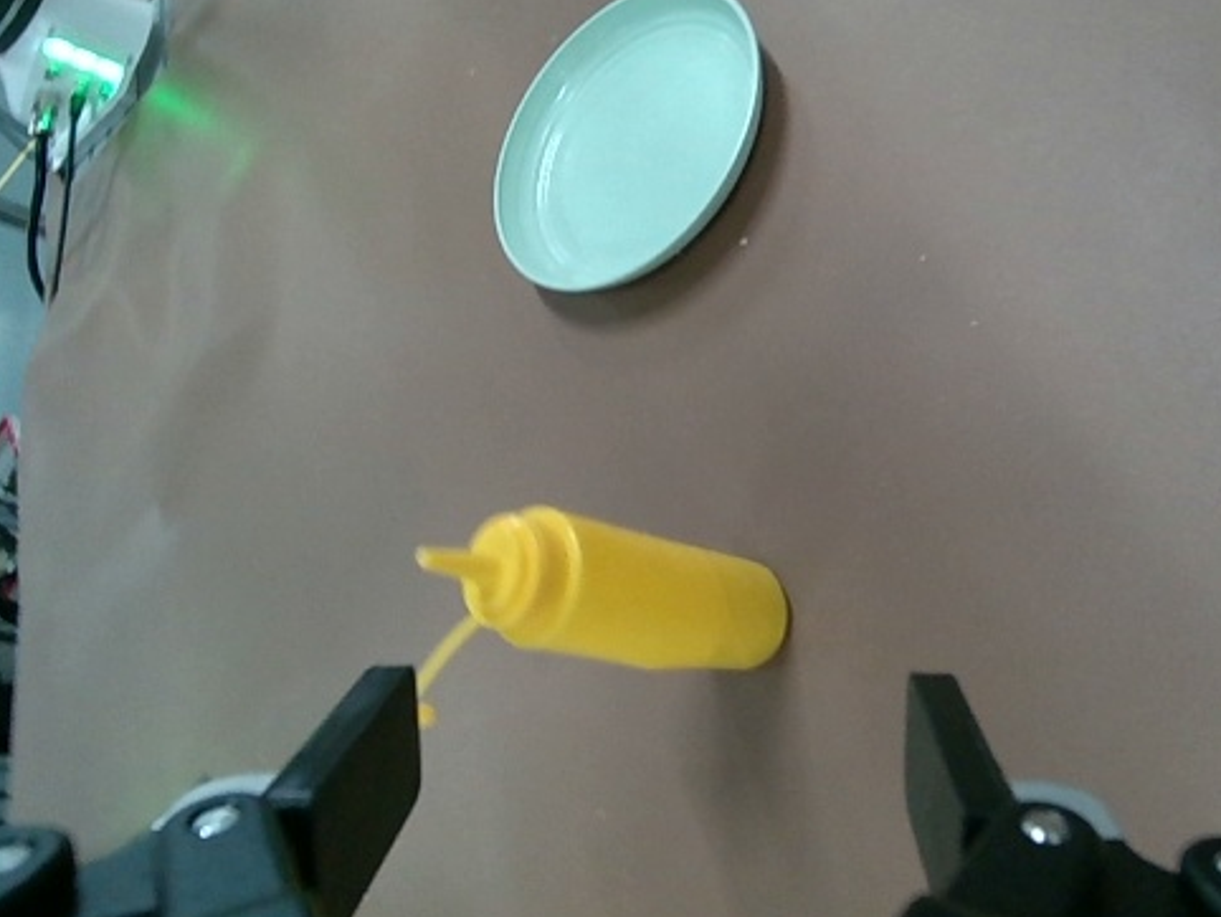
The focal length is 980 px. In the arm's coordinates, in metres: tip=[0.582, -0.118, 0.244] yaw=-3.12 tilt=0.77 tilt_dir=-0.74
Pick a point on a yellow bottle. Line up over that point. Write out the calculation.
Yellow bottle: at (566, 583)
Where the gripper would land: (1084, 718)
Offset right in the image ≈ -0.125 m
Offset up in the image ≈ 0.044 m
Image right, in the arm's axes = (cos(yaw), sin(yaw)) = (cos(-3.12), sin(-3.12)) = (-1.000, -0.022)
Image up, in the arm's axes = (-sin(yaw), cos(yaw)) = (0.022, -1.000)
Move = offset right × image right + offset up × image up = -0.125 × (-1.000, -0.022) + 0.044 × (0.022, -1.000) = (0.126, -0.041) m
Goal = tip + move = (0.582, -0.118) + (0.126, -0.041) = (0.708, -0.159) m
Distance to move = √(0.126² + (-0.041)²) = 0.133 m
Already lined up (within 0.02 m)? 0.133 ≥ 0.02, so no
